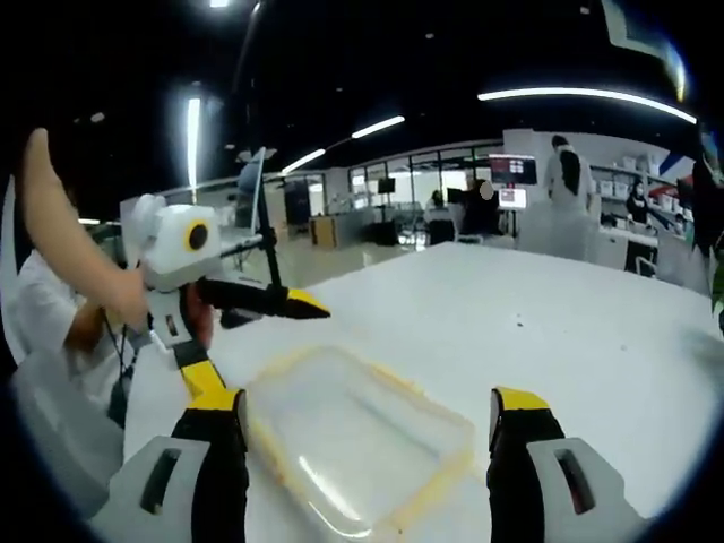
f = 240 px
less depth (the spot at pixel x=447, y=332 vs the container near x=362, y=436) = The container near x=362, y=436
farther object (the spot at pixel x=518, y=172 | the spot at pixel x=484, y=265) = The spot at pixel x=518, y=172
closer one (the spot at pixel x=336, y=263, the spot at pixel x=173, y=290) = The spot at pixel x=173, y=290
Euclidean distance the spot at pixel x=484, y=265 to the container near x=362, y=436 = 2 feet
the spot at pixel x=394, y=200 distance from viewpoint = 18 feet
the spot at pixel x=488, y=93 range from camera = 8 feet
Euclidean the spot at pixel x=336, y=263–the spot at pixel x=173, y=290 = 12 feet
